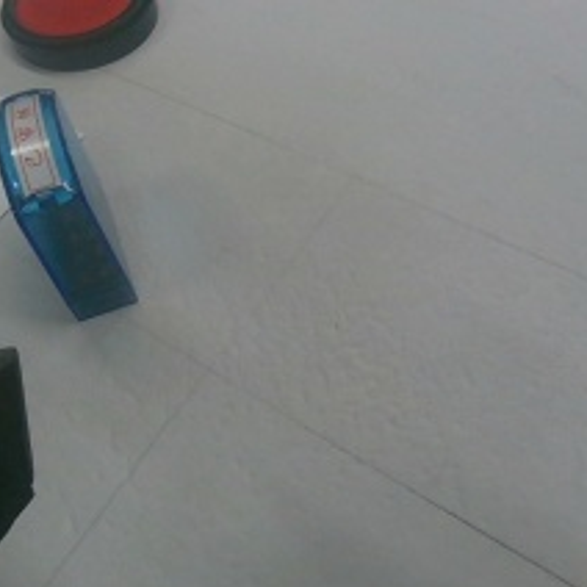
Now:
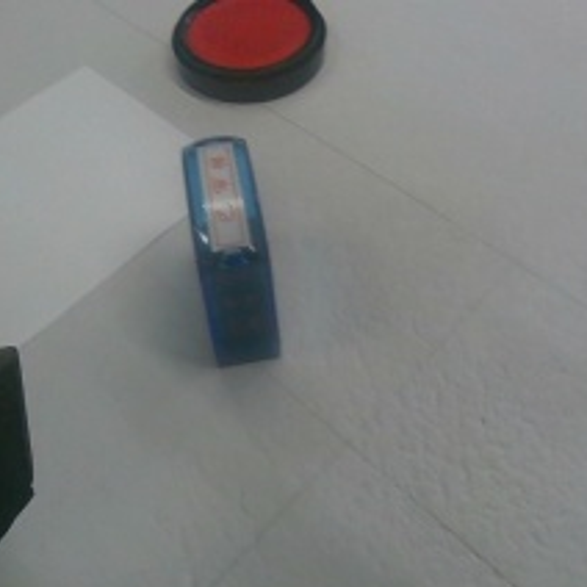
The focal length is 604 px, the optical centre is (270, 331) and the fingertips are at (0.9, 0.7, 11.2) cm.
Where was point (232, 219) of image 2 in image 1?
[40, 162]
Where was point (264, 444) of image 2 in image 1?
[129, 385]
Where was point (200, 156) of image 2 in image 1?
[8, 111]
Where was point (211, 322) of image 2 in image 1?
[51, 274]
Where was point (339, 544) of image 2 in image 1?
[209, 462]
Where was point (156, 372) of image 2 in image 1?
[18, 337]
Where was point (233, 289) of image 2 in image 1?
[57, 232]
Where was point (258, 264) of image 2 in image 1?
[78, 204]
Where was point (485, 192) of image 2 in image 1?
[323, 118]
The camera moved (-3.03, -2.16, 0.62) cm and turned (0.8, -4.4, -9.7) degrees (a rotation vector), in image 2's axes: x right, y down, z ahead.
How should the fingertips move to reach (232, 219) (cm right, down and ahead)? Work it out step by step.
Same point in image 1: (40, 162)
Lens distortion: small
With the camera's turn undone = (40, 162) rotated by (-0.8, 4.4, 9.7) degrees = (122, 143)
Parallax in x = 122 - 232 = -110 px
Pixels from centre = 122 - 270 = -148 px
Depth = (focal length × move right - pixels from centre × move ahead) / parallax = (604 × (-3.03) - (-148) × 0.62) / (-110) = (-1830.12 - (-91.76)) / (-110) = -1738.36 / (-110) = 15.8 cm
Right of the camera = (x - centre x) × depth / focal length = (232 - 270) × 15.8 / 604 = -1.0 cm
Down from the camera = (y - centre y) × depth / focal length = (219 - 331) × 15.8 / 604 = -2.9 cm
From the fingertips = (right, down, depth) - fingertips = (-1.0, -2.9, 15.8) - (0.9, 0.7, 11.2) = (-1.9, -3.6, 4.6) cm
Between the fingers? no
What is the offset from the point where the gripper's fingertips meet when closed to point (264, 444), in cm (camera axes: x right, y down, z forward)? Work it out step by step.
Same point in image 1: (129, 385)
Lens distortion: small
With the camera's turn undone = (129, 385) rotated by (-0.8, 4.4, 9.7) degrees = (169, 372)
Parallax in x = 169 - 264 = -95 px
Pixels from centre = 169 - 270 = -101 px
Depth = (focal length × move right - pixels from centre × move ahead) / parallax = (604 × (-3.03) - (-101) × 0.62) / (-95) = (-1830.12 - (-62.62)) / (-95) = -1767.5 / (-95) = 18.6 cm
Right of the camera = (x - centre x) × depth / focal length = (264 - 270) × 18.6 / 604 = -0.2 cm
Down from the camera = (y - centre y) × depth / focal length = (444 - 331) × 18.6 / 604 = 3.5 cm
From the fingertips = (right, down, depth) - fingertips = (-0.2, 3.5, 18.6) - (0.9, 0.7, 11.2) = (-1.1, 2.8, 7.4) cm
Between the fingers? no
